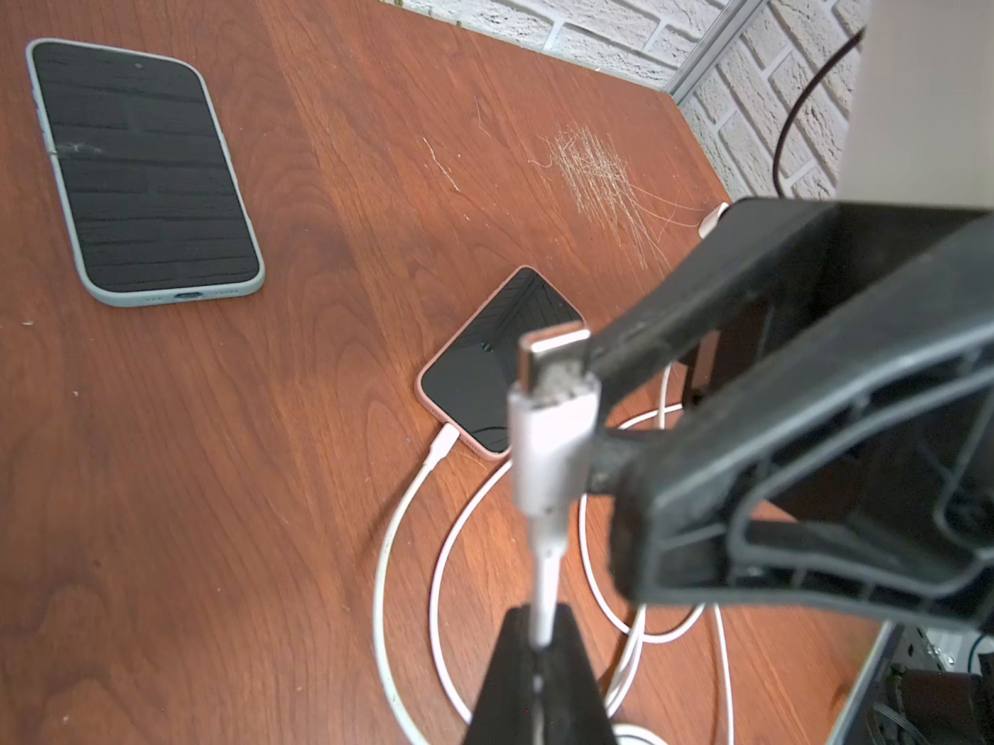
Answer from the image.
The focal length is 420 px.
Counting only the direction the gripper points, the phone near <163, 238> is ahead of the jaw tips by 0.162 meters.
The lateral correction needed for the phone near <163, 238> is to the left.
In the wrist view, the vertical jog that puts the tool tip in line with the phone near <163, 238> is 0.049 meters up.
